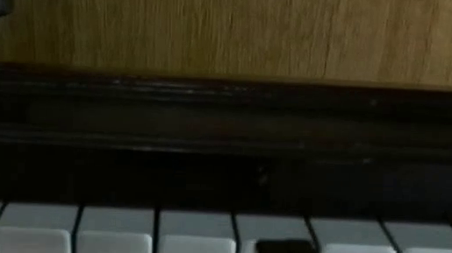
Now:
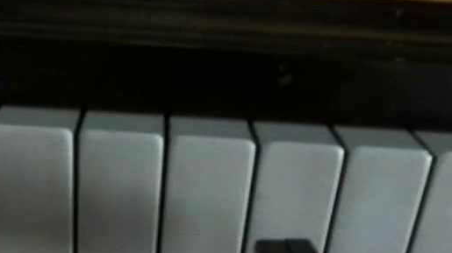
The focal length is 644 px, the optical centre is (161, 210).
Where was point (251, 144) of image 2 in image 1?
[232, 241]
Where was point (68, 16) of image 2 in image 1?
[67, 121]
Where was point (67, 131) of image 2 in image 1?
[65, 232]
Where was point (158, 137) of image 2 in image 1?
[147, 235]
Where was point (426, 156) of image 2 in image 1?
[392, 251]
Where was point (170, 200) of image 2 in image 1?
out of view
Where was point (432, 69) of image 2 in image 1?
[398, 169]
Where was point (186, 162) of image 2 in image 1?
out of view
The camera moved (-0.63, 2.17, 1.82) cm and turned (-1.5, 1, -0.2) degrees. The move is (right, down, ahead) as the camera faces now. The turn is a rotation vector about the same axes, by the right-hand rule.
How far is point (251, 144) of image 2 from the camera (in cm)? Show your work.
In image 1: (232, 241)
Lens distortion: small
Without the rotation = (232, 241) rotated by (1.5, -1, 0.2) degrees = (221, 224)
Disparity in y = 224 - 144 = 80 px
Pixels from centre = 224 - 210 = 14 px
Depth = (focal length * move down - pixels from centre * move ahead) / disparity = (644 * 2.17 - 14 * 1.82) / 80 = (1397.48 - 25.48) / 80 = 1372 / 80 = 17.1 cm
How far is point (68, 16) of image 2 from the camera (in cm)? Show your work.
In image 1: (67, 121)
Lens distortion: small
Without the rotation = (67, 121) rotated by (1.5, -1, 0.2) degrees = (55, 103)
Disparity in y = 103 - 16 = 87 px
Pixels from centre = 103 - 210 = -107 px
Depth = (focal length * move down - pixels from centre * move ahead) / disparity = (644 * 2.17 - (-107) * 1.82) / 87 = (1397.48 - (-194.74)) / 87 = 1592.22 / 87 = 18.3 cm
